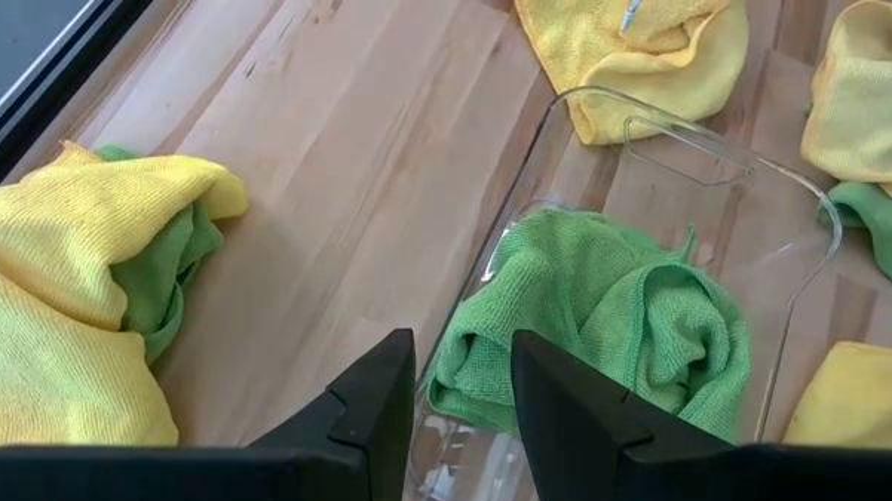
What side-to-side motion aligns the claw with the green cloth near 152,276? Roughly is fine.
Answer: 17cm left
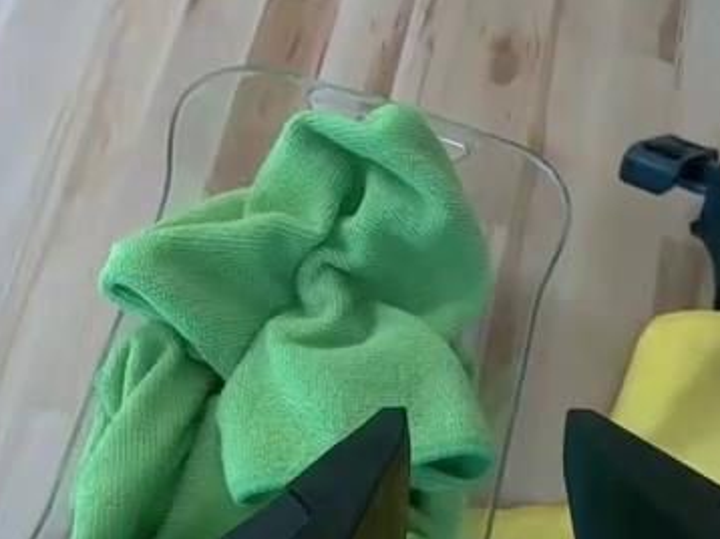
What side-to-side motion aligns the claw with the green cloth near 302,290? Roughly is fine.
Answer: 7cm left
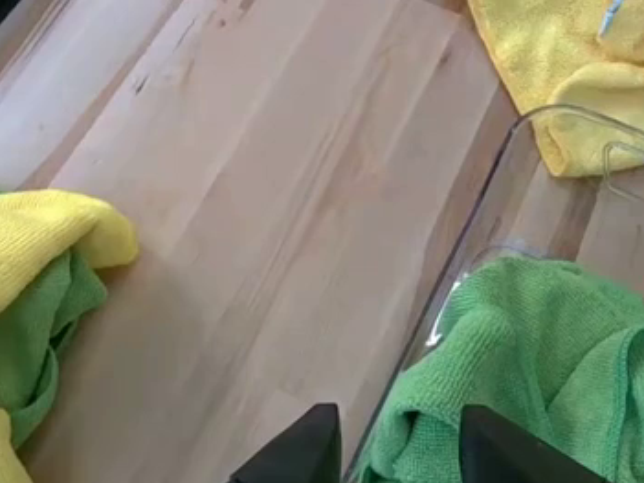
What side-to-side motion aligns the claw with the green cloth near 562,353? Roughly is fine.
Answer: 9cm right
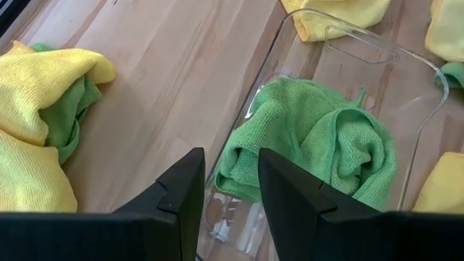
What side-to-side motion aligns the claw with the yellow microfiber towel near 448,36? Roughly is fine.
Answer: 31cm right
